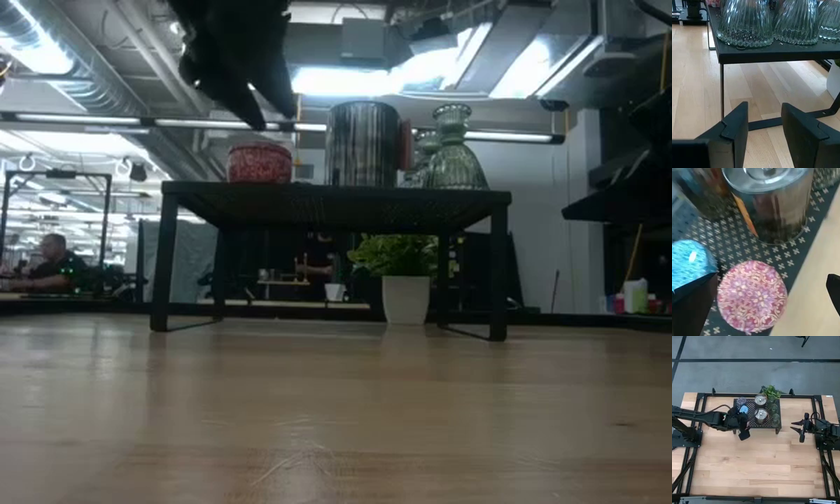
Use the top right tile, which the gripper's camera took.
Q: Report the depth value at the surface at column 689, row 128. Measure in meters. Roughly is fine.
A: 0.23 m
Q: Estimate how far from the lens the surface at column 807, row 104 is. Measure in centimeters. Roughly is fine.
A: 31 cm
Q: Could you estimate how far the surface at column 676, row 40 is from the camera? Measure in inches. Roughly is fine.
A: 19 in
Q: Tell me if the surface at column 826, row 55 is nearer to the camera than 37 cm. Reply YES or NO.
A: YES
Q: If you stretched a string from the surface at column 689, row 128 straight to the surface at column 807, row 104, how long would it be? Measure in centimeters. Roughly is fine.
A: 22 cm
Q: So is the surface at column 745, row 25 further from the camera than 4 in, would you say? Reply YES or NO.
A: YES
